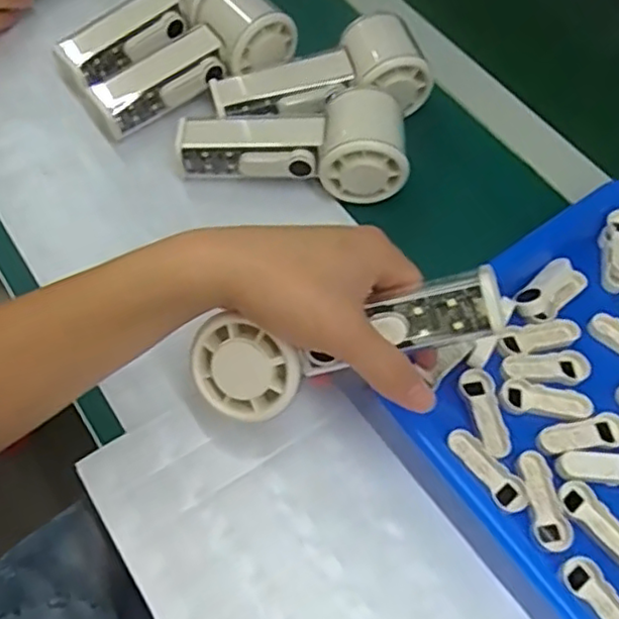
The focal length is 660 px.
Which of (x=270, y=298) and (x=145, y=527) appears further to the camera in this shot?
(x=145, y=527)

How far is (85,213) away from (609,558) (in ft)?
1.26

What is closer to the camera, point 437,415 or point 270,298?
point 270,298

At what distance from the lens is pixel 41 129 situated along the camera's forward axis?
1.563 feet

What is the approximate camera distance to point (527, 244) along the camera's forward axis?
0.41m

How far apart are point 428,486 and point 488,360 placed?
0.260 feet

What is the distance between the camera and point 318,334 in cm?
29.6

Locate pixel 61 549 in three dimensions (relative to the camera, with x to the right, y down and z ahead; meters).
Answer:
(-0.212, 0.205, 0.565)

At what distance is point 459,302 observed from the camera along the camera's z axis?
308 millimetres

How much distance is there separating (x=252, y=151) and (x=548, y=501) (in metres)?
0.28

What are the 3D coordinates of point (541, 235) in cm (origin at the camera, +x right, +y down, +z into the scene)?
(14.6, -4.7, 42.1)

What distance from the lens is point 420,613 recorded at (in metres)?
0.33

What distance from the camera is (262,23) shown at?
17.89 inches

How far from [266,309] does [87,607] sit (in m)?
0.37

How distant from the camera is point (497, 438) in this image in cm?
36.3

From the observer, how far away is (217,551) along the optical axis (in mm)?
344

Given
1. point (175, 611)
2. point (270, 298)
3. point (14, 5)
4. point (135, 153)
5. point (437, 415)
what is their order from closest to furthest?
point (270, 298), point (175, 611), point (437, 415), point (135, 153), point (14, 5)

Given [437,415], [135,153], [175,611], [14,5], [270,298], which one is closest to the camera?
[270,298]

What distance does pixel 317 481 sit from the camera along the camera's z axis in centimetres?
36.3

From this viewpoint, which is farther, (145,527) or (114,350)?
(145,527)

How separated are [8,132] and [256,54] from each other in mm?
189

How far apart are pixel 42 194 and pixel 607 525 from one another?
0.40 meters

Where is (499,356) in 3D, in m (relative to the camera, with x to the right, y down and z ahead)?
(0.110, 0.027, 0.386)
